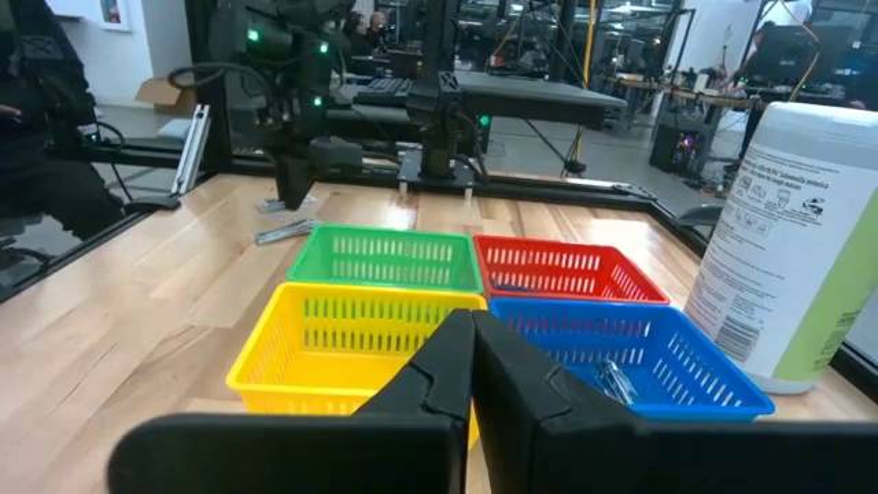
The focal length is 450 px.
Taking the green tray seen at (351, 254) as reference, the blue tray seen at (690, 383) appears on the right side in the photo.
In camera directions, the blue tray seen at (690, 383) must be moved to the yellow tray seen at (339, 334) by 252 millimetres left, 29 millimetres up and 32 millimetres forward.
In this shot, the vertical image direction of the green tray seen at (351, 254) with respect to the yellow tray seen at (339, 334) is up.
